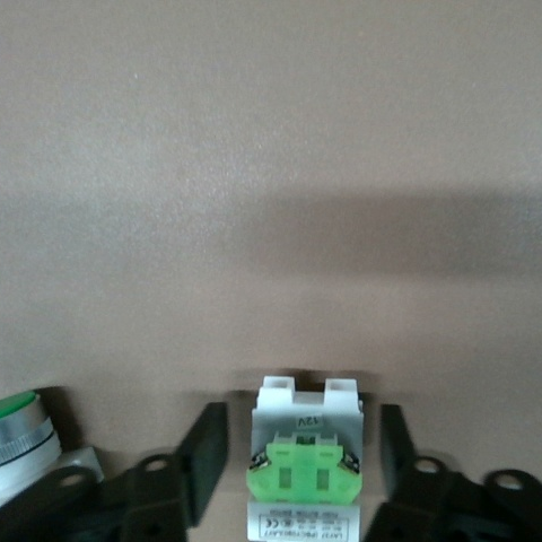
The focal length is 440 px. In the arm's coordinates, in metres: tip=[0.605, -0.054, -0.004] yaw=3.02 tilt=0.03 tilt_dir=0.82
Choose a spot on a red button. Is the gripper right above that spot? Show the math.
Red button: pixel (305, 474)
Going straight down, the gripper lands at: (302, 441)
Offset right in the image ≈ 0.004 m
Offset up in the image ≈ 0.003 m
Image right, in the arm's axes = (cos(yaw), sin(yaw)) = (cos(3.02), sin(3.02)) = (-0.993, 0.121)
Image up, in the arm's axes = (-sin(yaw), cos(yaw)) = (-0.121, -0.993)
Move = offset right × image right + offset up × image up = 0.004 × (-0.993, 0.121) + 0.003 × (-0.121, -0.993) = (-0.004, -0.002) m
Goal = tip + move = (0.605, -0.054) + (-0.004, -0.002) = (0.601, -0.056) m
Length of the move = √((-0.004)² + (-0.002)²) = 0.004 m
Lined up (within 0.02 m)? 0.004 < 0.02, so yes
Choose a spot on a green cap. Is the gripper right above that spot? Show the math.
Green cap: pixel (2, 437)
Going straight down, the gripper lands at: (302, 441)
Offset right in the image ≈ -0.096 m
Offset up in the image ≈ 0.012 m
Image right, in the arm's axes = (cos(yaw), sin(yaw)) = (cos(3.02), sin(3.02)) = (-0.993, 0.121)
Image up, in the arm's axes = (-sin(yaw), cos(yaw)) = (-0.121, -0.993)
Move = offset right × image right + offset up × image up = -0.096 × (-0.993, 0.121) + 0.012 × (-0.121, -0.993) = (0.094, -0.024) m
Goal = tip + move = (0.605, -0.054) + (0.094, -0.024) = (0.699, -0.078) m
Length of the move = √(0.094² + (-0.024)²) = 0.097 m
Lined up (within 0.02 m)? 0.097 ≥ 0.02, so no
